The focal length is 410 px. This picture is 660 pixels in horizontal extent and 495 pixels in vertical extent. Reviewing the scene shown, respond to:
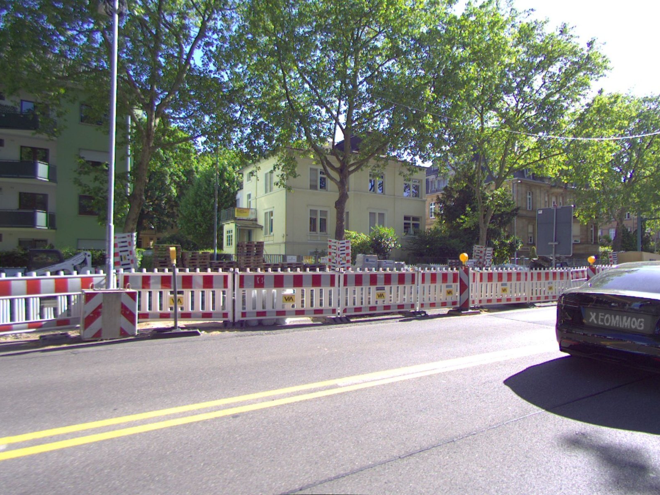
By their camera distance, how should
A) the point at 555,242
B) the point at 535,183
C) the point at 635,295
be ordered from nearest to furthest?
1. the point at 635,295
2. the point at 555,242
3. the point at 535,183

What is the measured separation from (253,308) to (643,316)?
607 centimetres

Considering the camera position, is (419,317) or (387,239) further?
(387,239)

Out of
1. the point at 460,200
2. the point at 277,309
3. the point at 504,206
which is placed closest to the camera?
the point at 277,309

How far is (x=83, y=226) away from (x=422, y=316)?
24.3 meters

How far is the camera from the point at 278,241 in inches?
1335

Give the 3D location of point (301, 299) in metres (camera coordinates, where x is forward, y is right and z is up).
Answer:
(16.76, -1.19, -2.08)

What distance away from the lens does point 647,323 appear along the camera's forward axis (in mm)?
4293

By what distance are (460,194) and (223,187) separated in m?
28.9

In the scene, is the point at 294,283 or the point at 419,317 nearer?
the point at 294,283

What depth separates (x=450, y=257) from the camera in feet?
98.3

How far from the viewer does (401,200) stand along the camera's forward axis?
37932mm

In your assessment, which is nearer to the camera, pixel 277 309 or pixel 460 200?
pixel 277 309

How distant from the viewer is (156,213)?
62.4m

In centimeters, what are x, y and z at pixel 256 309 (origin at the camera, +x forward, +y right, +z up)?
(803, -146, -117)

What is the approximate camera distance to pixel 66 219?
2511 cm

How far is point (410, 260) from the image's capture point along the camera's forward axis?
109ft

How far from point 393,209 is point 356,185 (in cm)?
458

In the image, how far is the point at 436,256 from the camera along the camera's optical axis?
34.7m

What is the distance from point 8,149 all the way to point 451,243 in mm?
32136

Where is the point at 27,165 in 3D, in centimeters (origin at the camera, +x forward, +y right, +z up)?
(2346, -1766, 461)

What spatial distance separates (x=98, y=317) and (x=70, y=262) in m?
11.7

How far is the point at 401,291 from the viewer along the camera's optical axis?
2203cm
